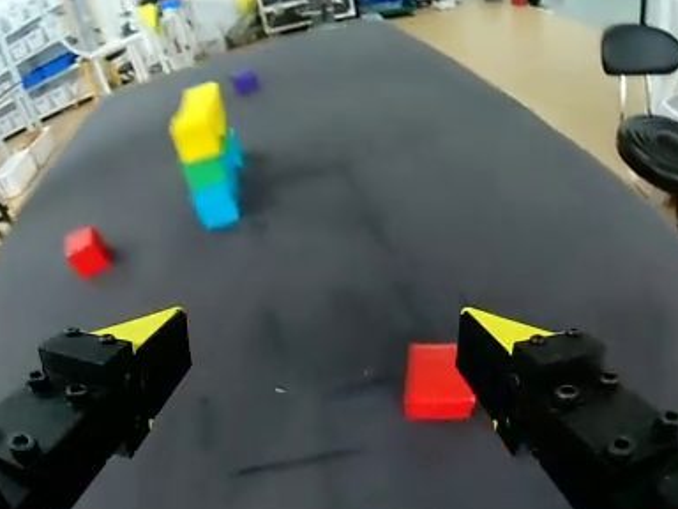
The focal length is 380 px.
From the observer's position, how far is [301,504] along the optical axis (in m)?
0.148

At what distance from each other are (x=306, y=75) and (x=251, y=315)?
0.417 metres

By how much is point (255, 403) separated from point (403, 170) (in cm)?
21.8

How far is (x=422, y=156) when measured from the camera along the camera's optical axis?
1.041ft

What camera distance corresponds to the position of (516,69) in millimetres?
2098

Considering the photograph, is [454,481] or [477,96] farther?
[477,96]

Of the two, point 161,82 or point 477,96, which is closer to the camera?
point 477,96

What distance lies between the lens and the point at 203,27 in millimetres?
3445

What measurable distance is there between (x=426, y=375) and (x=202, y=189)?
222 millimetres

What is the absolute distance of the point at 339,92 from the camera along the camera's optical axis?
446mm

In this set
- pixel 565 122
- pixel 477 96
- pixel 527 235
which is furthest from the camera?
pixel 565 122

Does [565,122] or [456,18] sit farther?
[456,18]

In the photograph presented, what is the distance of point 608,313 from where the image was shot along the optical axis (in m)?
0.178

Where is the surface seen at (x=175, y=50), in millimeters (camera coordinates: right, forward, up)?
(-1411, 2609, 1676)

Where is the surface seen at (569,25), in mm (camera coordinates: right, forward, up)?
(2351, 2680, 2149)

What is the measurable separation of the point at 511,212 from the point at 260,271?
18.4 centimetres

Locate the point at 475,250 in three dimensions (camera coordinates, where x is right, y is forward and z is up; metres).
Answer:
(0.089, 0.235, 0.001)

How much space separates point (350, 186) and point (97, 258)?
9.00 inches

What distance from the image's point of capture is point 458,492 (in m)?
0.139

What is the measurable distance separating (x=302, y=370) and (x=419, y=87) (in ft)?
1.194

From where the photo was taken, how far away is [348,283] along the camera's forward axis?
237 millimetres

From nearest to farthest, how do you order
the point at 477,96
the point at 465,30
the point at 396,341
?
the point at 396,341
the point at 477,96
the point at 465,30

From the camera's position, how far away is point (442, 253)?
239 mm
